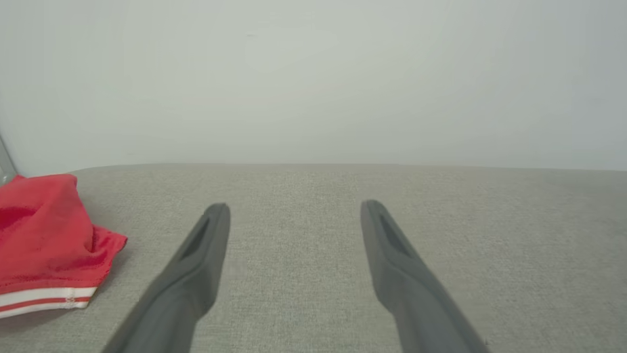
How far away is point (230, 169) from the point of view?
47.7cm

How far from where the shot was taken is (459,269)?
11.21 inches

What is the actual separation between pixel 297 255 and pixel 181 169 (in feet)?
0.868

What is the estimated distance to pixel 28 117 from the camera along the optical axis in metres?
0.663

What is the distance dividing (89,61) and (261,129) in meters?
0.339

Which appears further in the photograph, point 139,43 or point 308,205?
point 139,43

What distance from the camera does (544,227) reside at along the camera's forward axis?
0.340 metres

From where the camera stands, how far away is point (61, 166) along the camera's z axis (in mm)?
709

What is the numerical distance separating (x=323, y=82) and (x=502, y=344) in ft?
1.665

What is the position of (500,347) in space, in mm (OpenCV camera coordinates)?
(128, 117, 221)

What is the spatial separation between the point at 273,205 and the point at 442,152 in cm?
44.4

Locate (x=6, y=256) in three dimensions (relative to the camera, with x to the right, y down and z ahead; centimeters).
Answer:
(-22.1, 5.7, 22.7)

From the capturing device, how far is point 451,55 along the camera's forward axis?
1.961ft

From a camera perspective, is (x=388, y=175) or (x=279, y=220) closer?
(x=279, y=220)

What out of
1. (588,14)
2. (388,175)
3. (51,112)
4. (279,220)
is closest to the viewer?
(279,220)

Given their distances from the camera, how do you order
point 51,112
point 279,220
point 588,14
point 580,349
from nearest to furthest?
point 580,349
point 279,220
point 588,14
point 51,112

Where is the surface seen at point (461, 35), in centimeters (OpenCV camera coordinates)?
(25.8, -24.6, 58.2)

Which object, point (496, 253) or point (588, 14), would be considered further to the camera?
point (588, 14)

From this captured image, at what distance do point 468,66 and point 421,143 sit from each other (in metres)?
0.163

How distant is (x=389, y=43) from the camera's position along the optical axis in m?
0.589

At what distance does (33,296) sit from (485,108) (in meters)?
0.709

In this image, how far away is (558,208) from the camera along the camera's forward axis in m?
0.376

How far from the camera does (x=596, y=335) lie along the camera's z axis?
0.747 ft
